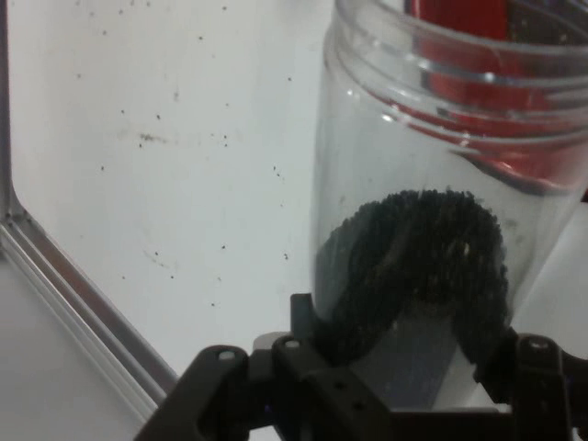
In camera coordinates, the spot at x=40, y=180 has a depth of 0.658 m.
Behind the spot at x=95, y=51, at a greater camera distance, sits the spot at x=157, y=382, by 0.193 m.
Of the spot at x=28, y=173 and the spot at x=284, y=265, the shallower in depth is the spot at x=284, y=265.
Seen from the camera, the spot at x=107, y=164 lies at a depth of 0.540 m.
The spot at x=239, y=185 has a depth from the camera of 0.411 m.
